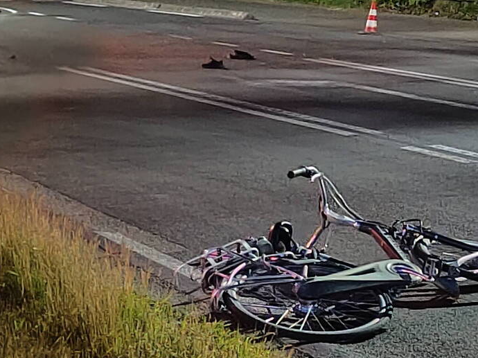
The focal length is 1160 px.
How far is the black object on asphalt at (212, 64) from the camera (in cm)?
1778.1
